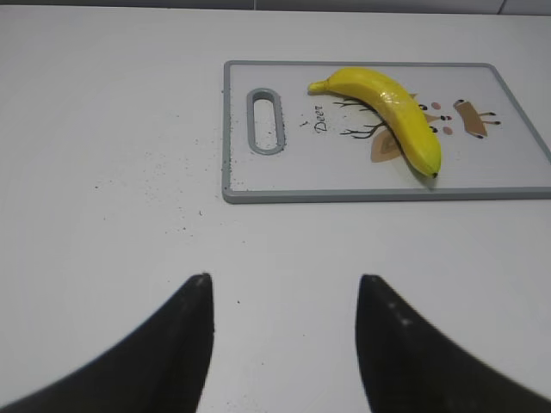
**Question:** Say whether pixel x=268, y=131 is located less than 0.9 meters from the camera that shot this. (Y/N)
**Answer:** Y.

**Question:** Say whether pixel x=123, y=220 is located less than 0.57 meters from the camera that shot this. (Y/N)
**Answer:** Y.

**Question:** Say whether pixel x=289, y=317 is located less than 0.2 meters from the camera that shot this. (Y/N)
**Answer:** N.

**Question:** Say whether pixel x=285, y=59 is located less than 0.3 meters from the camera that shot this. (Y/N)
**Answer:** N.

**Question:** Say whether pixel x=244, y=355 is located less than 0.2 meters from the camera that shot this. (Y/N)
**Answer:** N.

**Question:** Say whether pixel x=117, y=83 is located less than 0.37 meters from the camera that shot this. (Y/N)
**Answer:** N.

